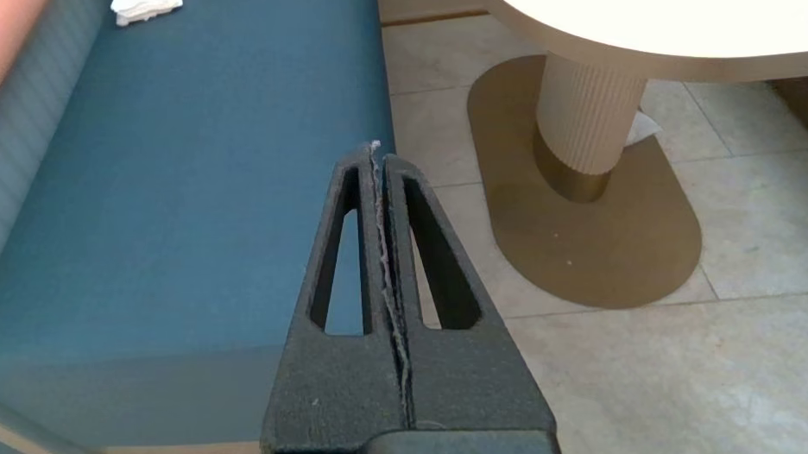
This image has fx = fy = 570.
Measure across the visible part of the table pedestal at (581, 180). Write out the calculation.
Real span ~ 41.1 cm
Endpoints: (490, 214), (661, 151)
Span in the image = sqrt((661 - 490)**2 + (214 - 151)**2) = 182 px
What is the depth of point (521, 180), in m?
1.237
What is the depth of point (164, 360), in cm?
60.8
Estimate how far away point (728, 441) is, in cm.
86.1
